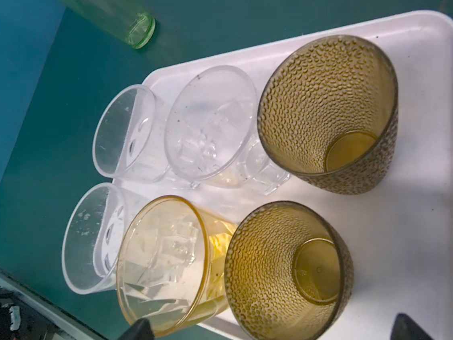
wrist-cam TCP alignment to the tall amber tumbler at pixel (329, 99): right by 5 centimeters, then up by 5 centimeters
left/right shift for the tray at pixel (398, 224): right by 10 centimeters
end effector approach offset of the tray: 11 centimeters
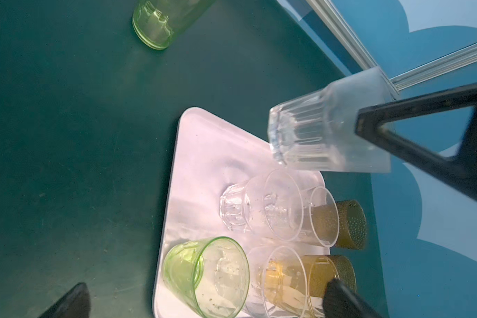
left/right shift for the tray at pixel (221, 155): right by 2 centimeters
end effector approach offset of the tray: 26 centimeters
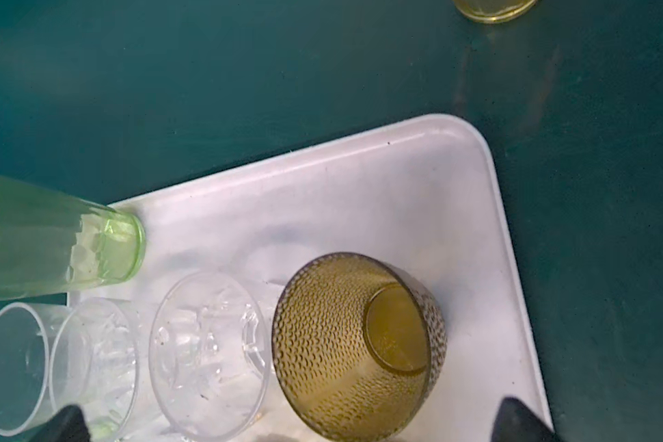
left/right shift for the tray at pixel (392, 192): right by 8 centimeters
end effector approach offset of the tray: 21 centimeters
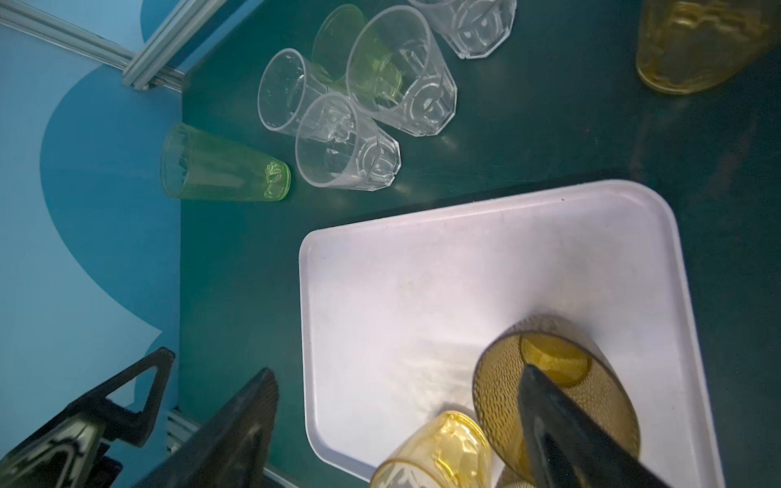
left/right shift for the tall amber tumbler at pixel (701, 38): right by 17 centimeters
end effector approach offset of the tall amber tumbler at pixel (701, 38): 12 centimeters
